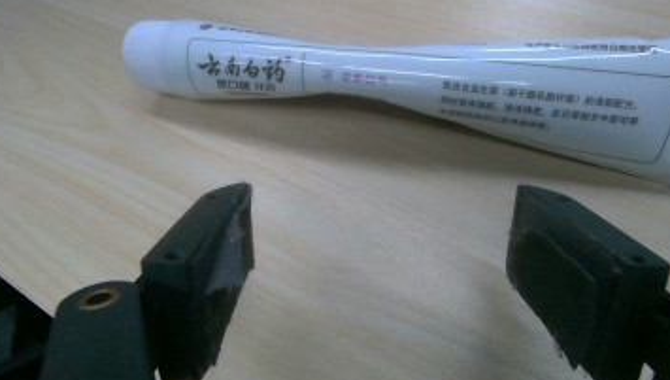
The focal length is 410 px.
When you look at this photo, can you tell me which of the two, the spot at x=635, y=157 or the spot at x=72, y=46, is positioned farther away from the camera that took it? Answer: the spot at x=72, y=46
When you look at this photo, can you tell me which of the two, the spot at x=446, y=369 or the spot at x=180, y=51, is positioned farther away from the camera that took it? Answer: the spot at x=180, y=51
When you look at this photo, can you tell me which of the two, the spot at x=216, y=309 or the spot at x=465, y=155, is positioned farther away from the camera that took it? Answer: the spot at x=465, y=155
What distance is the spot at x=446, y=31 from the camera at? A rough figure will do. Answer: 7 in
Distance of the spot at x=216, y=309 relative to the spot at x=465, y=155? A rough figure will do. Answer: 4 in
